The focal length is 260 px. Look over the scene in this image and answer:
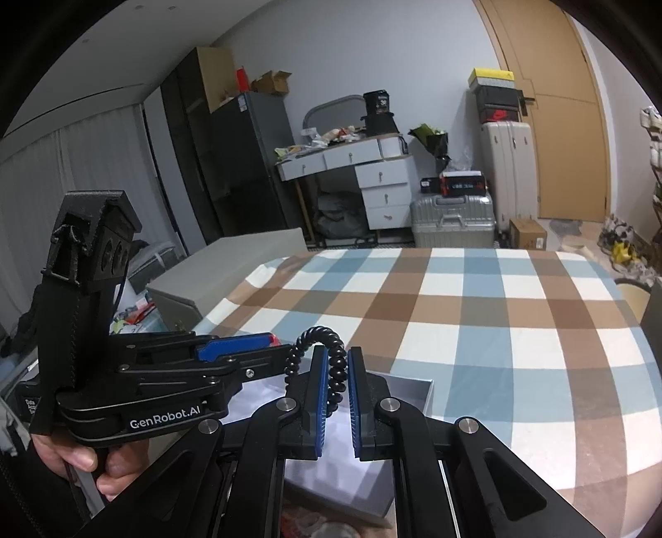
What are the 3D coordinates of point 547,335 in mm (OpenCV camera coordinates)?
(236, 54, 214)

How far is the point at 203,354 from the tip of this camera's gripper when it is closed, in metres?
0.09

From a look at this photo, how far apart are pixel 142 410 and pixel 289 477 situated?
0.14 m

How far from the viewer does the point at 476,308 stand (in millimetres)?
295

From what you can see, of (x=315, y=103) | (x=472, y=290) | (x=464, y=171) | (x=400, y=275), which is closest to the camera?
(x=472, y=290)

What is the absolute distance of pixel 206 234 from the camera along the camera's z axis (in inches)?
103.70

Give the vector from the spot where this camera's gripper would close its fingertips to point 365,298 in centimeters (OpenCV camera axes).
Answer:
(4.0, -2.0, 24.9)

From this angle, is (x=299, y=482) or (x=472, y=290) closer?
(x=299, y=482)

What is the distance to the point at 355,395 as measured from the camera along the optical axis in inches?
3.28

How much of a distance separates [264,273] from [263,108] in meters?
1.86

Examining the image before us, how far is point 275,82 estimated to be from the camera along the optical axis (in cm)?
163.4

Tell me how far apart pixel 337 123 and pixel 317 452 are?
2.17 metres

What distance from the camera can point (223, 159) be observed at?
1891 millimetres

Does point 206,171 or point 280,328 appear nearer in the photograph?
point 280,328

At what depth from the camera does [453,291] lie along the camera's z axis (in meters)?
0.34

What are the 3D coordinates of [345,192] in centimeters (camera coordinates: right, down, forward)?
(5.9, -77.1, 197.4)

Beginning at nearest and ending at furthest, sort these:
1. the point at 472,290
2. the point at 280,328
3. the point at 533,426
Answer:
the point at 533,426, the point at 472,290, the point at 280,328

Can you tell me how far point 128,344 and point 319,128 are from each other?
2181 mm

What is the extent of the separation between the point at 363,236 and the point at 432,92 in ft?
4.17

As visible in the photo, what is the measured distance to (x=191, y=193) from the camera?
2.36m

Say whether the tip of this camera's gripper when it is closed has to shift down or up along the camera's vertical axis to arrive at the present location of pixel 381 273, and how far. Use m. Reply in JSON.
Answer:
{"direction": "up", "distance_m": 0.060}

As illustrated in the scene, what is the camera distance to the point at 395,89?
147.3cm

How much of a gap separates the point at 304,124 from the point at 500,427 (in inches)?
91.30

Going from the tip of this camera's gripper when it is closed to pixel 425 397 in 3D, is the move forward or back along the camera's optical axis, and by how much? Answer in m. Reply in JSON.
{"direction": "forward", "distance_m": 0.030}

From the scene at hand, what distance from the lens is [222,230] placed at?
8.025 ft

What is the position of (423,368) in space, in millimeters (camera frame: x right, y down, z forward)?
(85, 82, 239)

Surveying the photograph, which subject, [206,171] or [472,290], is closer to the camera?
[472,290]
